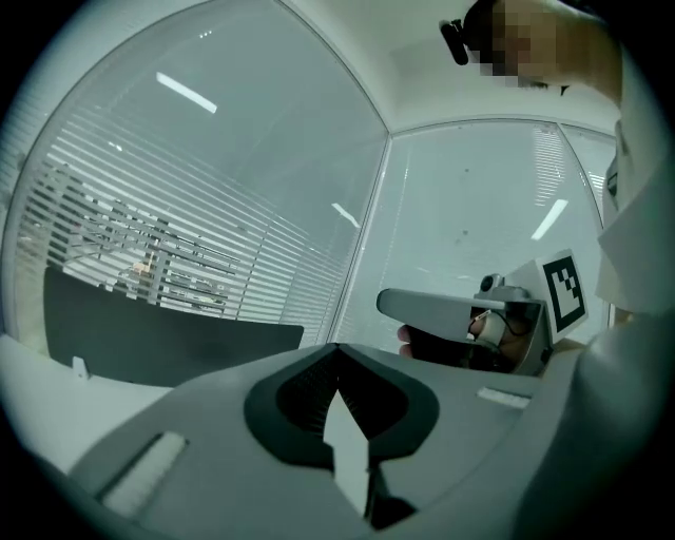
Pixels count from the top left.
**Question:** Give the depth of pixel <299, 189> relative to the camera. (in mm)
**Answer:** 494

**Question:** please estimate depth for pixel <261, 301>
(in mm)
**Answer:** 456

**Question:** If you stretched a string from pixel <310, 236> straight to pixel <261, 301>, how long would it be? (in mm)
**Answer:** 276

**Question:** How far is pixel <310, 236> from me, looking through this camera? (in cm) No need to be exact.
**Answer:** 56

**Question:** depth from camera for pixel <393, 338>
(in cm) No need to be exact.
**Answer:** 56

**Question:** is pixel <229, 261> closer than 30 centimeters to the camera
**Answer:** nope

